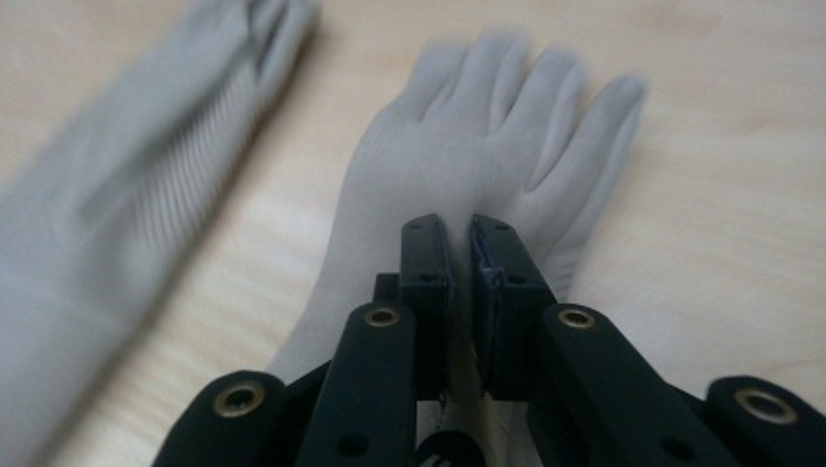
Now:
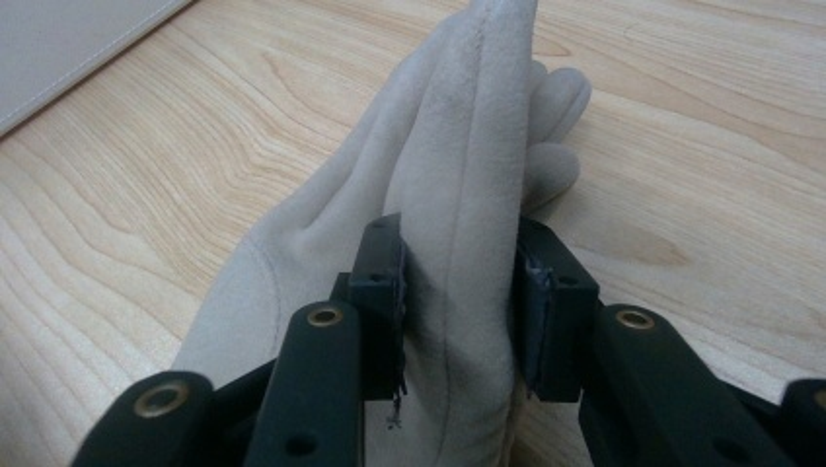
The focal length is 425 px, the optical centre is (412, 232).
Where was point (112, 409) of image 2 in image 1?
on the gripper
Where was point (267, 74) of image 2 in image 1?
out of view
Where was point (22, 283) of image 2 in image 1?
out of view
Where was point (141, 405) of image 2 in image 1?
on the gripper
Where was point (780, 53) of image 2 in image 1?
out of view
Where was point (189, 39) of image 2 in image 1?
out of view
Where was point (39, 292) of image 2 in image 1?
out of view
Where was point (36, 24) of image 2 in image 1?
out of view
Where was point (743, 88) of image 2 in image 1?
out of view
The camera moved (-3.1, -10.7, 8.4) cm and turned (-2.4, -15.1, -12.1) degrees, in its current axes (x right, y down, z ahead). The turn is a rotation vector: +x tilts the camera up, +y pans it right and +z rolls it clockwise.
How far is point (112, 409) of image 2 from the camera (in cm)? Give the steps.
Match in image 1: it moves with the camera, so can't triangulate
Estimated depth ≈ 5.3 cm
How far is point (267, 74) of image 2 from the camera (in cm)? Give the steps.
Match in image 1: out of view, so can't triangulate
Estimated depth ≈ 19.0 cm
